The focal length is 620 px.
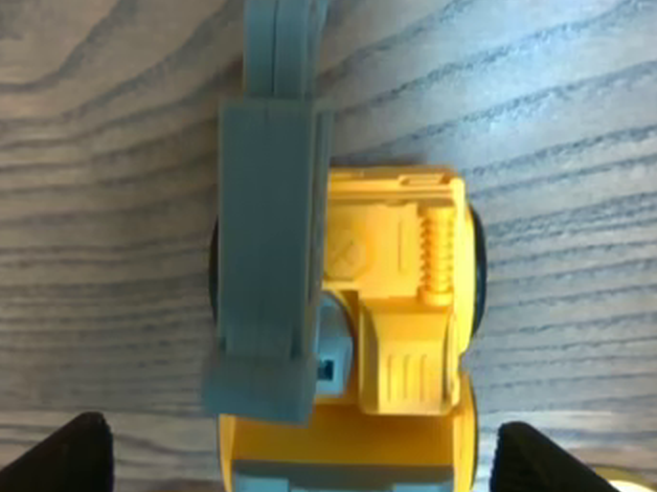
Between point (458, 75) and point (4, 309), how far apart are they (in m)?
0.14

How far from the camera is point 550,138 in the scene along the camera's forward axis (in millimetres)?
158

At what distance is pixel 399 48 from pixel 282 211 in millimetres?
83

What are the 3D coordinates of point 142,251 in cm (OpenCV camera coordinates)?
(-5.2, 0.2, 17.2)

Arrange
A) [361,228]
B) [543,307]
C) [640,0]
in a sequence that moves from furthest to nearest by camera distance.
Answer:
[543,307], [640,0], [361,228]

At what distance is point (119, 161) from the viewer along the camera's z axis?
0.544 feet

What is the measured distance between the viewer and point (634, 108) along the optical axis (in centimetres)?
15.5

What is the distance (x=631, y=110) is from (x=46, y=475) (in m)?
0.15

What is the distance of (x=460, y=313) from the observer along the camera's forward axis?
12.0cm

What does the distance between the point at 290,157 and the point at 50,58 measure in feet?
0.35

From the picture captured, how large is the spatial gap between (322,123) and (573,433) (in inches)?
5.20

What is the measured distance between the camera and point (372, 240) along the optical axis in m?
0.11

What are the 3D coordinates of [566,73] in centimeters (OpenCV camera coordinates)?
(5.8, -4.3, 15.4)

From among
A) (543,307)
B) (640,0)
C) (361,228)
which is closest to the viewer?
(361,228)

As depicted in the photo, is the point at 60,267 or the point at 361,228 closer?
the point at 361,228

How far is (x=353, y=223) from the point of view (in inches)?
4.37

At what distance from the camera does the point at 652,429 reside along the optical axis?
0.18m

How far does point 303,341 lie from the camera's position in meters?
0.09

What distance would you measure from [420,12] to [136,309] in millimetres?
111

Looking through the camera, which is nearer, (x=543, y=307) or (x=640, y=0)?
(x=640, y=0)

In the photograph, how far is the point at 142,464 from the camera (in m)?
0.19

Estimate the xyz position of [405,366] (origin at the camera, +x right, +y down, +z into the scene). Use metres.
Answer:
(0.013, 0.020, 0.106)
